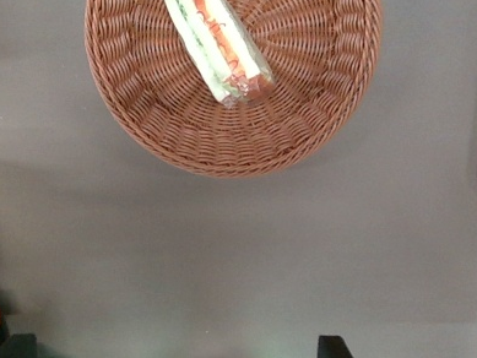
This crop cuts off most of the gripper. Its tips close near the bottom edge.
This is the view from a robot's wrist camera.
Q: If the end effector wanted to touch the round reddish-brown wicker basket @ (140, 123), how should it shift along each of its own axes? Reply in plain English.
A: The fingertips will meet the round reddish-brown wicker basket @ (140, 123) after a gripper-frame move of 6.9 cm left, 6.5 cm up and 37.4 cm forward.
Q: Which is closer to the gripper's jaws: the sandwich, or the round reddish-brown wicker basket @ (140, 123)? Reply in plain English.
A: Measured against the sandwich and the round reddish-brown wicker basket, the gripper tips sit closer to the sandwich.
